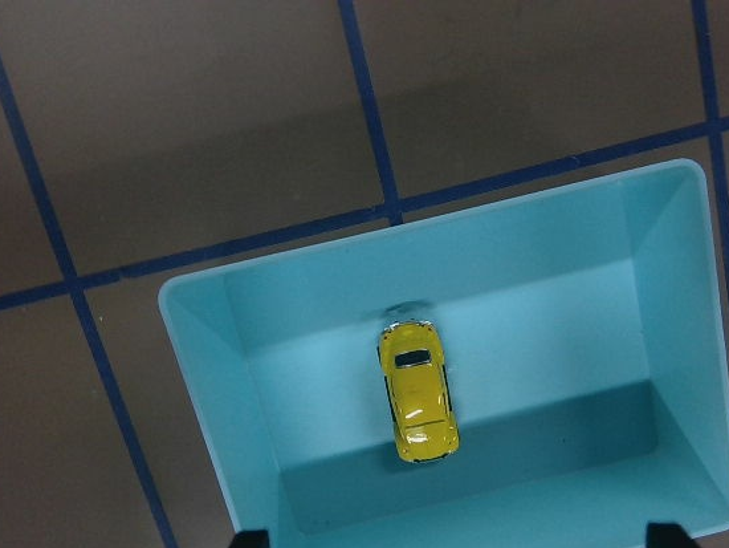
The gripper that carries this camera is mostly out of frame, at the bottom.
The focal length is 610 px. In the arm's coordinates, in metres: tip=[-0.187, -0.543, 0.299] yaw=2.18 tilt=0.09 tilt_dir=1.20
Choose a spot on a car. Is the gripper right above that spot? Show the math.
Car: pixel (410, 350)
Where the gripper would land: (405, 333)
Gap right in the picture ≈ 0.002 m
Gap up in the picture ≈ -0.011 m
Picture right, in the arm's axes = (cos(yaw), sin(yaw)) = (cos(2.18), sin(2.18)) = (-0.572, 0.820)
Picture up, in the arm's axes = (-sin(yaw), cos(yaw)) = (-0.820, -0.572)
Move = gap right × picture right + gap up × picture up = 0.002 × (-0.572, 0.820) + (-0.011) × (-0.820, -0.572) = (0.008, 0.008) m
New position = tip + move = (-0.187, -0.543) + (0.008, 0.008) = (-0.179, -0.535) m
Length of the move = √(0.008² + 0.008²) = 0.011 m
Lined up (within 0.02 m)? 0.011 < 0.02, so yes
